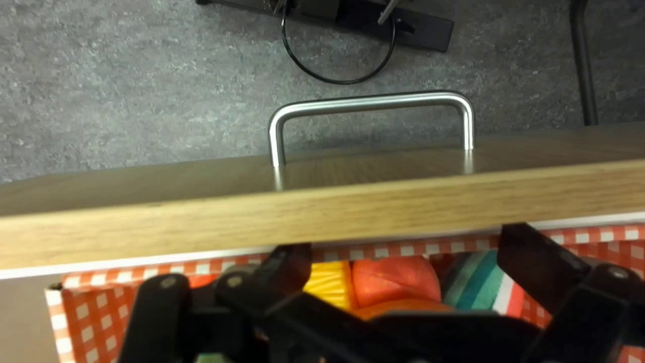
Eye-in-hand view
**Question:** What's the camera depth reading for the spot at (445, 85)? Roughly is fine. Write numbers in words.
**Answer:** ninety-four centimetres

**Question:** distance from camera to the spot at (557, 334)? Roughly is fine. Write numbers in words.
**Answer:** eight centimetres

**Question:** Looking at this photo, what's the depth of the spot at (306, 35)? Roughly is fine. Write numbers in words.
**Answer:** ninety-one centimetres

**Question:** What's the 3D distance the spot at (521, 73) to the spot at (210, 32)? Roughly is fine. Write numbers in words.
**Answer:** seventy-nine centimetres

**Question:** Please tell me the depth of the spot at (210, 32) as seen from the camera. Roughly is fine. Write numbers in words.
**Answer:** ninety centimetres

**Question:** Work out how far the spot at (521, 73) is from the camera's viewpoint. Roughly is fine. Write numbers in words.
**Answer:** ninety-four centimetres

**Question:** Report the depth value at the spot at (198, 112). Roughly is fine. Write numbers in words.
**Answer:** ninety-three centimetres

